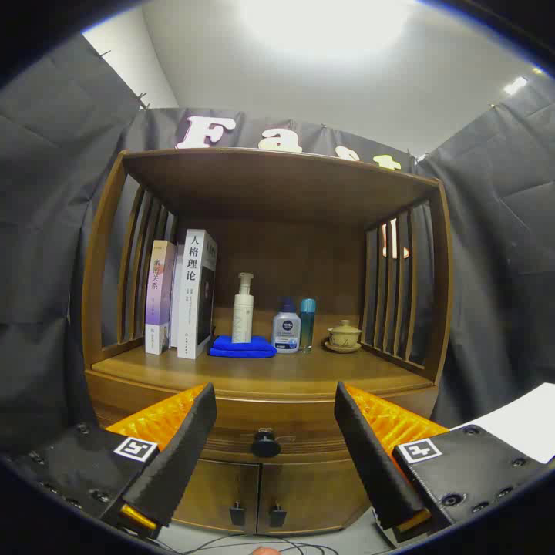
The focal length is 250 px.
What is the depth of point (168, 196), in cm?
48.8
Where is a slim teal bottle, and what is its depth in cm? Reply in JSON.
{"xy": [306, 309], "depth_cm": 56.2}
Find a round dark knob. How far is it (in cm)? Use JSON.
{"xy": [265, 448], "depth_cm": 25.1}
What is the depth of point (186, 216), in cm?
63.7
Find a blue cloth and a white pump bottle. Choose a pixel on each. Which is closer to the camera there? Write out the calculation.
Blue cloth: pixel (258, 349), depth ≈ 48.7 cm
White pump bottle: pixel (241, 299), depth ≈ 55.3 cm
Compare the depths: 48.7 < 55.3
Answer: blue cloth
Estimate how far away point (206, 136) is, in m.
0.894
